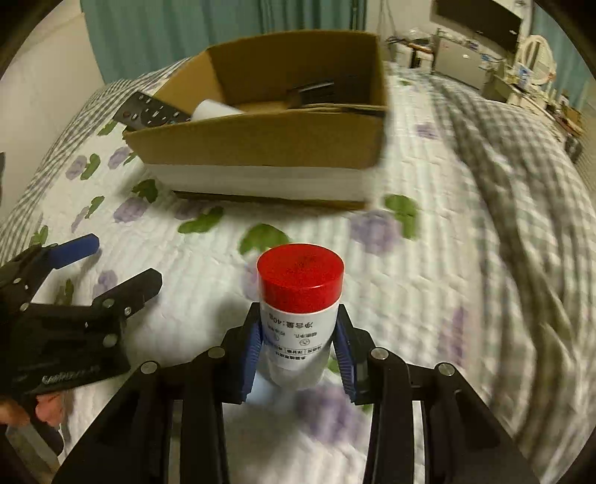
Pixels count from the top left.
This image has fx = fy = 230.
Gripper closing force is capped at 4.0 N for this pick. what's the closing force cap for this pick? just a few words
4.0 N

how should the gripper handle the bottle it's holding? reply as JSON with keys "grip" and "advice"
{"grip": "around the body, below the cap", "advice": "squeeze gently, keep it upright and don't twist the cap"}

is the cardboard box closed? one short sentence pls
No, its top is open.

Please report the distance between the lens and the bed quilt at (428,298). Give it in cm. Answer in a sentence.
The bed quilt at (428,298) sits about 13.9 cm away.

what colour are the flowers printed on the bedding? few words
Pale purple

